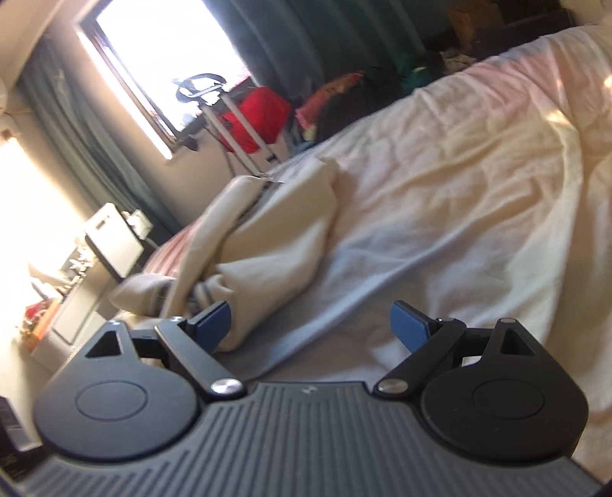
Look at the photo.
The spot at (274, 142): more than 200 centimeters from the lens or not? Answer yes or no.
no

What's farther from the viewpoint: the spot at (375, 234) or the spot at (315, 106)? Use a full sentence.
Of the spot at (375, 234) and the spot at (315, 106), the more distant from the viewpoint is the spot at (315, 106).

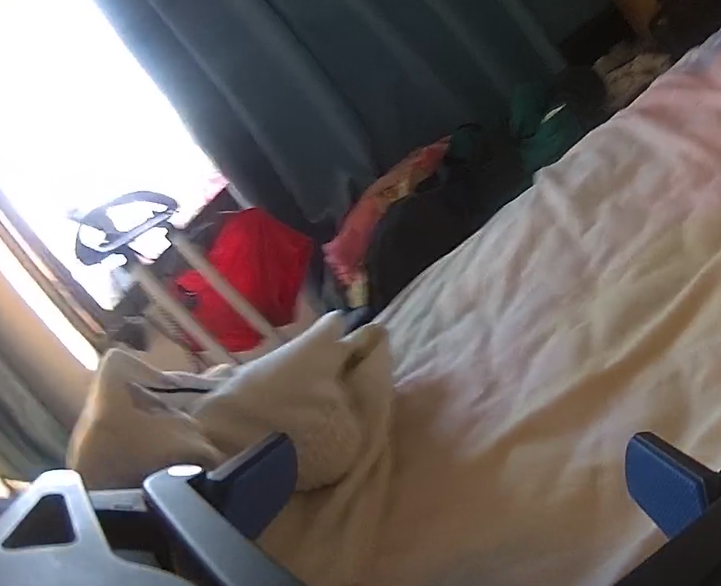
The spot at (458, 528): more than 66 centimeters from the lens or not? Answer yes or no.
no

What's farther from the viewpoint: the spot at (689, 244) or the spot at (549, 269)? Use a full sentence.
Of the spot at (689, 244) and the spot at (549, 269), the more distant from the viewpoint is the spot at (549, 269).

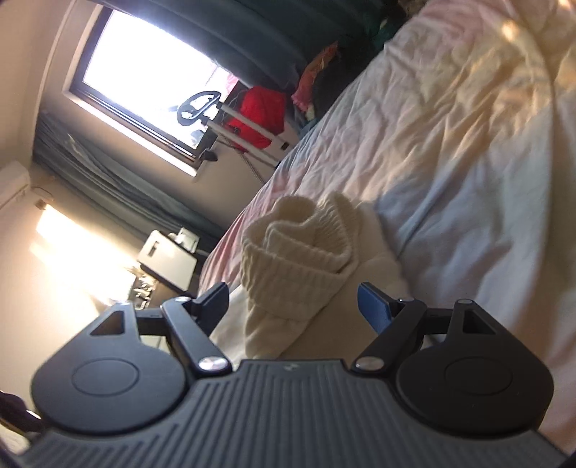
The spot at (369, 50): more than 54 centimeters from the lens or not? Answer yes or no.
yes

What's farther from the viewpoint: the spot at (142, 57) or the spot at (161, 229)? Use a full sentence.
Of the spot at (142, 57) and the spot at (161, 229), the more distant from the viewpoint is the spot at (161, 229).

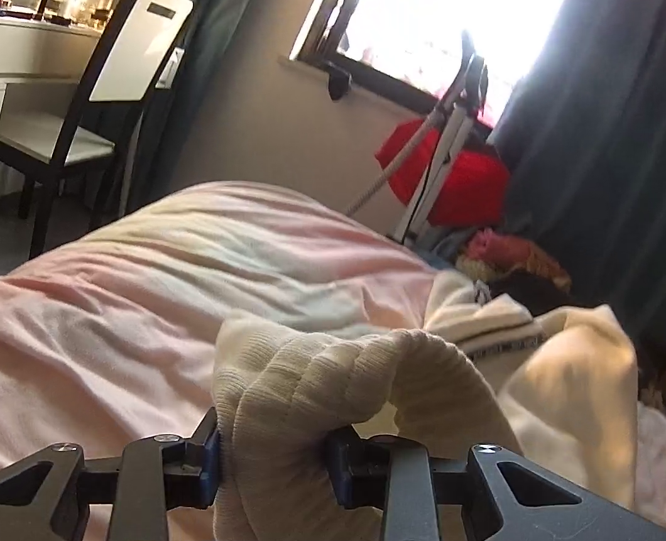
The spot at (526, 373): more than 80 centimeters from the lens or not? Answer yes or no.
no

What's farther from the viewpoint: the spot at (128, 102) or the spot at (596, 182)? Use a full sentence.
Of the spot at (128, 102) and the spot at (596, 182), the more distant from the viewpoint is the spot at (596, 182).

